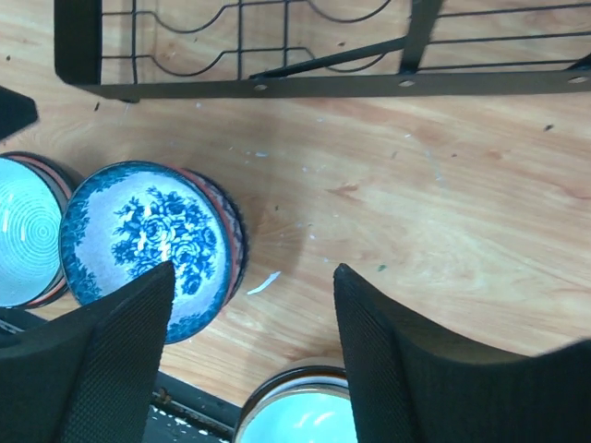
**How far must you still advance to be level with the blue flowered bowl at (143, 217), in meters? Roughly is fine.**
Roughly 0.11 meters.

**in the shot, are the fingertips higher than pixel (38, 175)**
No.

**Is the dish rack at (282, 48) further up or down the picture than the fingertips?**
Up.

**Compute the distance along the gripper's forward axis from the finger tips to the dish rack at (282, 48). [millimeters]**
Roughly 230 millimeters.

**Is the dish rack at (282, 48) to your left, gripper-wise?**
No.

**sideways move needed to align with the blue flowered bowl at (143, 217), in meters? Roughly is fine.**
0.09 meters left.

